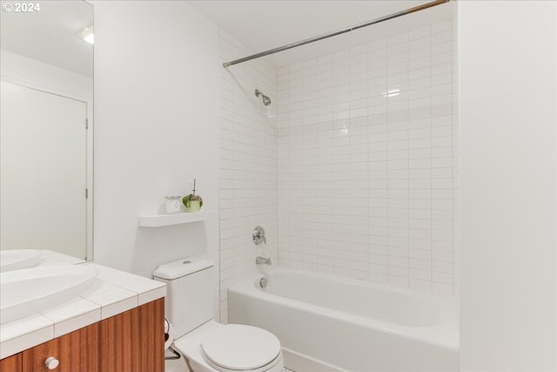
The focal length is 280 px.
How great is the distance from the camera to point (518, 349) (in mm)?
380

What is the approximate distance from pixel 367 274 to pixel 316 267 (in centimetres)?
48

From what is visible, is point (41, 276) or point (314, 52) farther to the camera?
point (314, 52)

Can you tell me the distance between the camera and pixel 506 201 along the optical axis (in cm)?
38

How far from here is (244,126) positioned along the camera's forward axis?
2432mm

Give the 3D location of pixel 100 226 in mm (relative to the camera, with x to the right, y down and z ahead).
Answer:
(-901, 203, 1395)

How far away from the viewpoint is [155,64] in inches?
66.0

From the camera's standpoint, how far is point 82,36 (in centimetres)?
134

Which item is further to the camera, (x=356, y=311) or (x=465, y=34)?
(x=356, y=311)

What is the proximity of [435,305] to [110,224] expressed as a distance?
2.16m

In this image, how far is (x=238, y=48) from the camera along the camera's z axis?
7.71ft

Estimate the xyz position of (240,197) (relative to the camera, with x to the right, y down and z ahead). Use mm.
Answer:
(-324, 97, 2357)

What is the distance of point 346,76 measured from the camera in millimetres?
2498

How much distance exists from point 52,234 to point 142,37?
1.16 m

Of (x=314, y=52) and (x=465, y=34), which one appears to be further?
(x=314, y=52)

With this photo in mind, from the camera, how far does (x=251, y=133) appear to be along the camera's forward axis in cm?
252

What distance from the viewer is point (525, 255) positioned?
14.8 inches

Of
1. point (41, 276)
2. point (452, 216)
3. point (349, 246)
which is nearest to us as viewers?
point (41, 276)

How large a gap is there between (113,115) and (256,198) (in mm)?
1370

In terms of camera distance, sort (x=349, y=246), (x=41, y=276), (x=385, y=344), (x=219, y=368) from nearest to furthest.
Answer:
(x=41, y=276)
(x=219, y=368)
(x=385, y=344)
(x=349, y=246)

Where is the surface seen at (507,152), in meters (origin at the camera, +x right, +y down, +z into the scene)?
(0.32, -0.05, 0.39)

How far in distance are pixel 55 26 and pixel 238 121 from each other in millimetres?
1297

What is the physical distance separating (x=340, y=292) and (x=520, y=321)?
2169 mm
